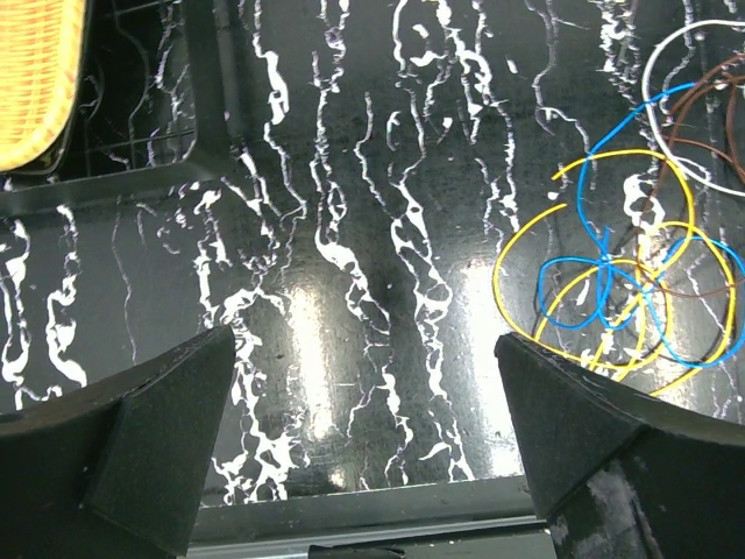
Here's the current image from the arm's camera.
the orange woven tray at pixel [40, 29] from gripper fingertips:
309 millimeters
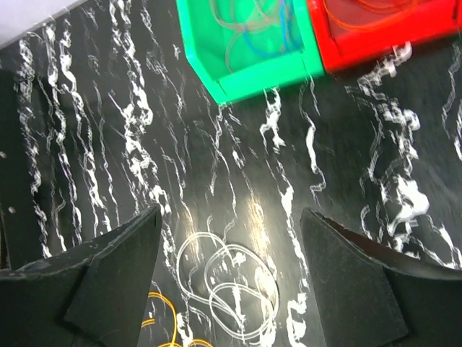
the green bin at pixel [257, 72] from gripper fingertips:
189 millimeters
